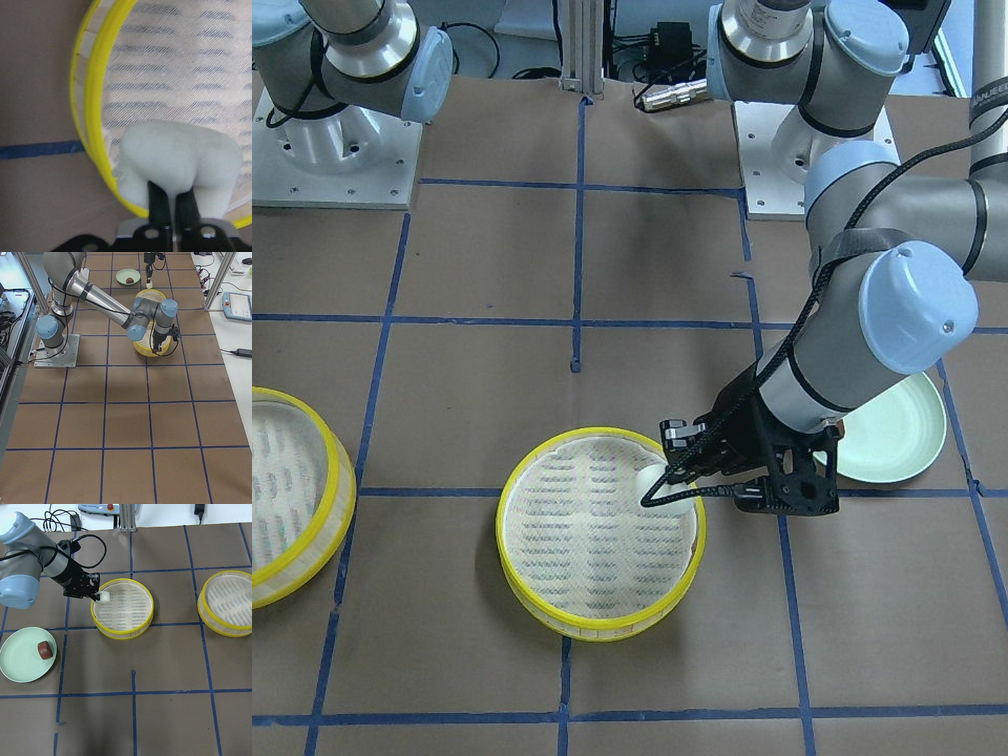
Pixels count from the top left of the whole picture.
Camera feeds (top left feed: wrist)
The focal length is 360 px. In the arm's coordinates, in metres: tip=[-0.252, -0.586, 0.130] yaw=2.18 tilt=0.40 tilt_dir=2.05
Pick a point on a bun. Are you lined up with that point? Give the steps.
Bun: at (178, 165)
Going straight down, the gripper lands at: (102, 135)
Offset right in the image ≈ -0.001 m
Offset up in the image ≈ 0.024 m, ignoring height (the point only appears below the landing spot because of the viewpoint)
Image right, in the arm's axes = (cos(yaw), sin(yaw)) = (cos(2.18), sin(2.18)) = (-0.572, 0.820)
Image up, in the arm's axes = (-sin(yaw), cos(yaw)) = (-0.820, -0.572)
Move = offset right × image right + offset up × image up = -0.001 × (-0.572, 0.820) + 0.024 × (-0.820, -0.572) = (-0.019, -0.015) m
New position = tip + move = (-0.252, -0.586) + (-0.019, -0.015) = (-0.271, -0.601) m
Length of the move = √((-0.019)² + (-0.015)²) = 0.024 m
Lined up (within 0.02 m)? 0.024 ≥ 0.02, so no
